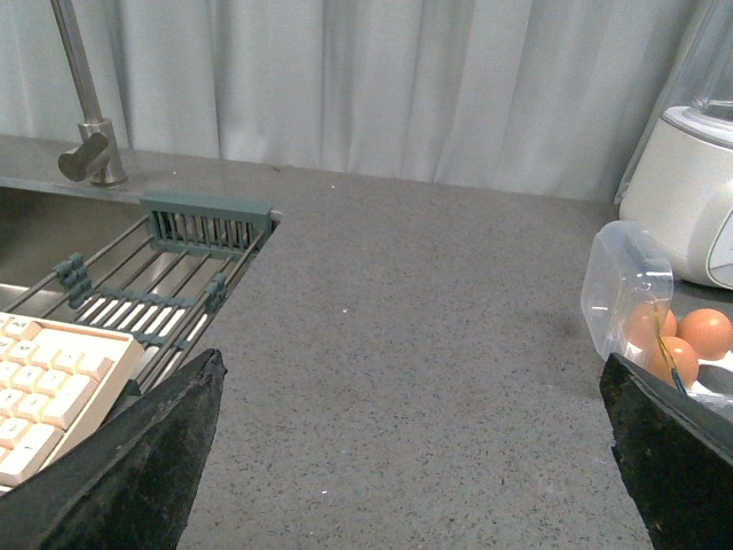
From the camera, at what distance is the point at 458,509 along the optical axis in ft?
0.93

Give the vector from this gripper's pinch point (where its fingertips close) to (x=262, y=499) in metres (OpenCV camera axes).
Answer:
(-0.074, 0.116, 0.180)

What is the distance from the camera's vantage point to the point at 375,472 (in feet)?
0.99

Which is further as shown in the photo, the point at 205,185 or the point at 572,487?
the point at 205,185

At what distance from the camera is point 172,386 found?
0.274 feet

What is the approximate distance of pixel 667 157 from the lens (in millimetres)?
520

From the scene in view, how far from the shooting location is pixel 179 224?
2.123 feet

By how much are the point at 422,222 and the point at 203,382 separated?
0.55 m

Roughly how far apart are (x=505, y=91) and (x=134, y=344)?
56.7 centimetres

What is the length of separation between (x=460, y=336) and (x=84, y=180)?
1.795ft

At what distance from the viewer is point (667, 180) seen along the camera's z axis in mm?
518

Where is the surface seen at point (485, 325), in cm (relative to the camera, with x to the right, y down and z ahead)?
(11.5, 4.3, 44.3)

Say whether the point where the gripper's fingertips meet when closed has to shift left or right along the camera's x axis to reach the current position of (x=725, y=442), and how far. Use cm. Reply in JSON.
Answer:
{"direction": "right", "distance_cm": 4.5}

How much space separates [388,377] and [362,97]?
0.46 m

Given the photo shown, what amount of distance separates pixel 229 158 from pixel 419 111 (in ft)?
1.09

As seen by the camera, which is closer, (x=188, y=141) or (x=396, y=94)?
(x=396, y=94)

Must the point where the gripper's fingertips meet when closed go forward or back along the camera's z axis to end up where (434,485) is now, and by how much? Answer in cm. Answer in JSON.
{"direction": "forward", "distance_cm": 19.5}

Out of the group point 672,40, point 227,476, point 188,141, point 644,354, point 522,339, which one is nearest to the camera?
point 227,476

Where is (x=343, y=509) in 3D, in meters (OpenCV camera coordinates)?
(-0.014, 0.140, 0.280)

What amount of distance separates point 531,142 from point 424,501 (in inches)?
22.11

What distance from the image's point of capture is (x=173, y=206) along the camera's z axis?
0.63 m

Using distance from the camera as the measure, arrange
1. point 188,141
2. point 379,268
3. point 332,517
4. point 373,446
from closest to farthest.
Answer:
point 332,517
point 373,446
point 379,268
point 188,141

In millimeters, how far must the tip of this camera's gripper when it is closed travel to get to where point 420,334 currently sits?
330

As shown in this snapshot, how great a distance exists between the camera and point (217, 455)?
308 millimetres

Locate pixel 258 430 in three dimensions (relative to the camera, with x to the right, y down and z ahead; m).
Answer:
(-0.077, 0.106, 0.327)

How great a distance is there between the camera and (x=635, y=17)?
575mm

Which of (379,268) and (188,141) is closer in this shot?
(379,268)
